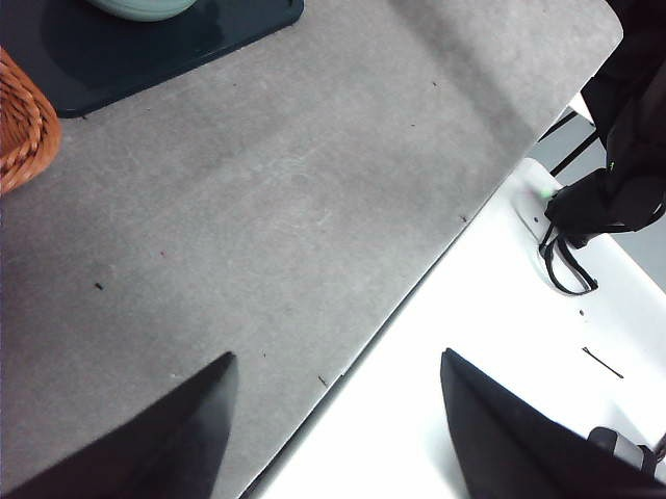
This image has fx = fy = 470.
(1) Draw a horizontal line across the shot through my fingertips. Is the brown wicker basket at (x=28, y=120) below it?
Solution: no
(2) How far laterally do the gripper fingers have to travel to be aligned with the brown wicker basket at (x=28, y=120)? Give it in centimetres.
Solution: 16.6 centimeters to the left
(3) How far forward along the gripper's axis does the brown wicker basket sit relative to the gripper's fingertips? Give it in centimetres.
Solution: 15.4 centimeters
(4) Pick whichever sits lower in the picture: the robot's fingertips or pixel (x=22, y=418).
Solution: pixel (x=22, y=418)
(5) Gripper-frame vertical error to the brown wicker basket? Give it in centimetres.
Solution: 4.8 centimeters up
